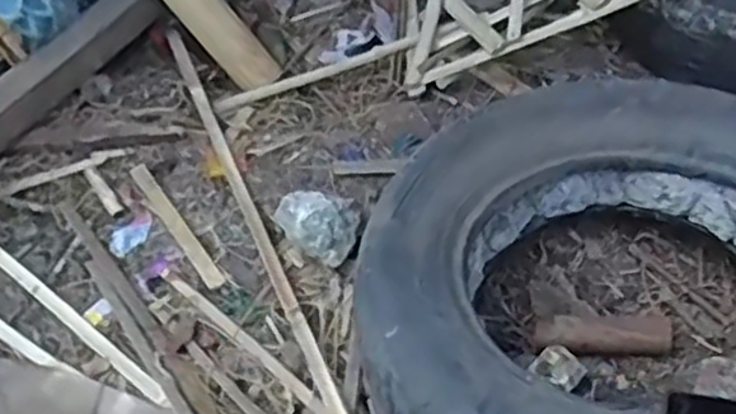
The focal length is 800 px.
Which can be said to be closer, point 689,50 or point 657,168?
point 657,168

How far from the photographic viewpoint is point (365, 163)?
1.207m

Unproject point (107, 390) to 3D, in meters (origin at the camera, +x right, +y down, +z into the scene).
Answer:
(-0.310, 0.222, 1.001)

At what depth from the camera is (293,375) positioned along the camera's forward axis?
97.6cm

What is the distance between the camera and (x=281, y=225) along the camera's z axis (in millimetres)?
1097

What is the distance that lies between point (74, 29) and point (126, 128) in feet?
0.593

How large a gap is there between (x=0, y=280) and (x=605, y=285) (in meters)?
0.800

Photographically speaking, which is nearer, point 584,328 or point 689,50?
point 584,328

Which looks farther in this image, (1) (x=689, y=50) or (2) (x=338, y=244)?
(1) (x=689, y=50)

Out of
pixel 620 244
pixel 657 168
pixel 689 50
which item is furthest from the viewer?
pixel 689 50

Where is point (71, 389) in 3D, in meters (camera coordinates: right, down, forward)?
(-0.353, 0.221, 1.007)

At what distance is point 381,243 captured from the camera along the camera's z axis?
855 mm

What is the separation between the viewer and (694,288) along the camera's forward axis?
1.019 meters

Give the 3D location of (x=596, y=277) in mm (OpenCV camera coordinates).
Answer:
(310, 95, 1053)

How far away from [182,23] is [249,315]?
58.9cm

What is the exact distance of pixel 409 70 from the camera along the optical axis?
52.99 inches

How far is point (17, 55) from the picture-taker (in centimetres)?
129.4

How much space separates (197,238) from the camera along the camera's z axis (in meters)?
1.138

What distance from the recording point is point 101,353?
1.036 m

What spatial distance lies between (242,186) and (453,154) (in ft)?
1.231

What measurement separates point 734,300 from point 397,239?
19.20 inches

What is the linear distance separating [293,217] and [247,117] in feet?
0.987

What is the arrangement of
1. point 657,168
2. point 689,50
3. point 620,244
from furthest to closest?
point 689,50 → point 620,244 → point 657,168
